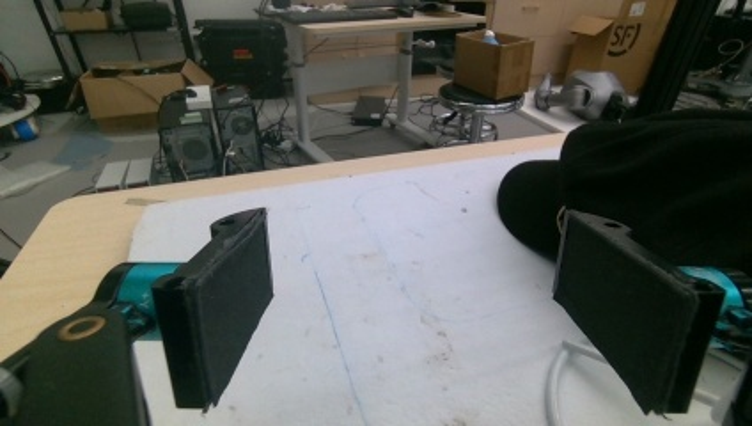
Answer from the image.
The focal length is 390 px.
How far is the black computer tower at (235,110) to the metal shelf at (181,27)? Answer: approx. 54.5in
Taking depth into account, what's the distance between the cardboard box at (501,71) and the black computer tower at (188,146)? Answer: approx. 43.5in
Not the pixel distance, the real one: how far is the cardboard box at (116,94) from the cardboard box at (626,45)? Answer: approx. 122.1in
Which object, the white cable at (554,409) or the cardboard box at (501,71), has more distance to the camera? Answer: the cardboard box
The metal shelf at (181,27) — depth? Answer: approx. 96.7in
